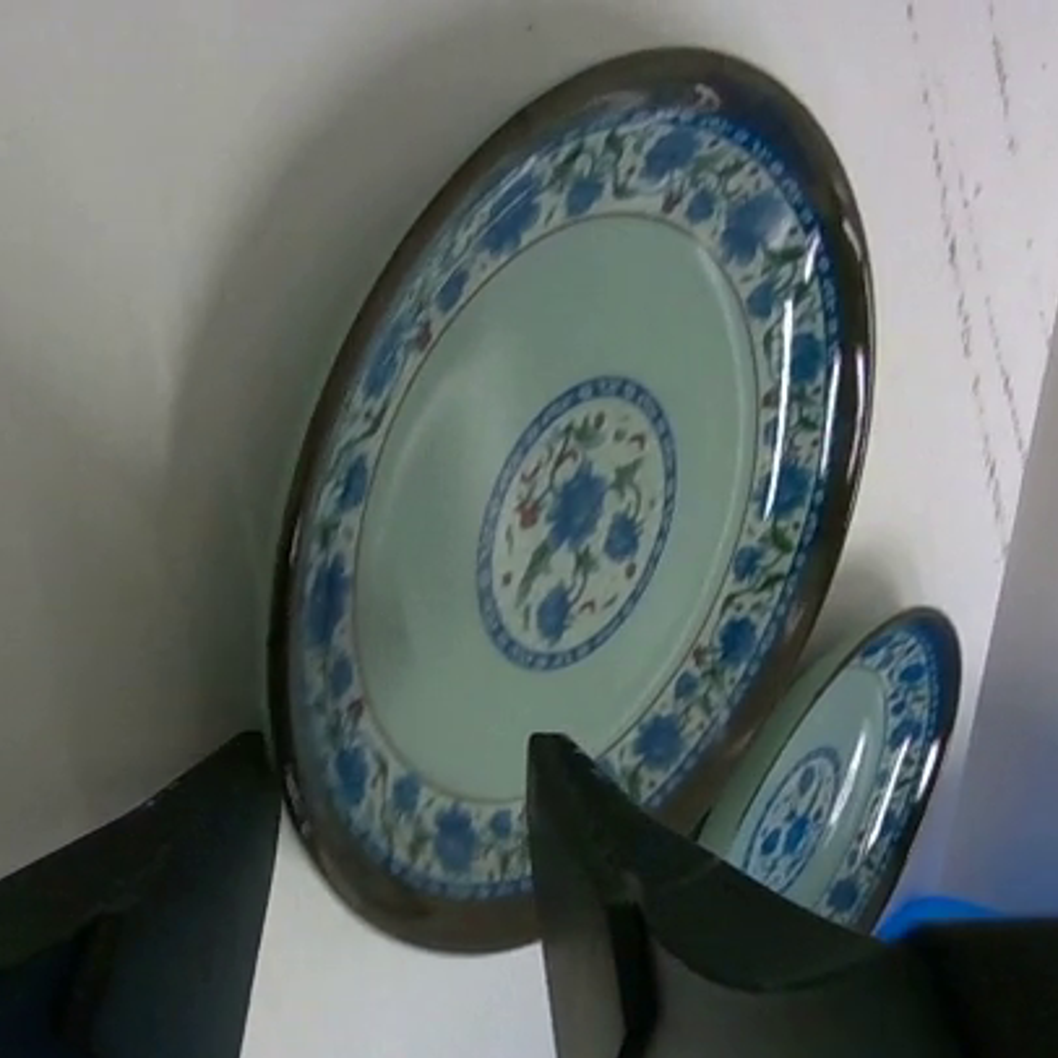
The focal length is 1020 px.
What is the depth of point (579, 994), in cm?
8.9
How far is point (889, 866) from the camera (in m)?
0.347
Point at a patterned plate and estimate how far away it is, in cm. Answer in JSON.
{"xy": [571, 493], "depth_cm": 17.9}
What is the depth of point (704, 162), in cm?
16.2
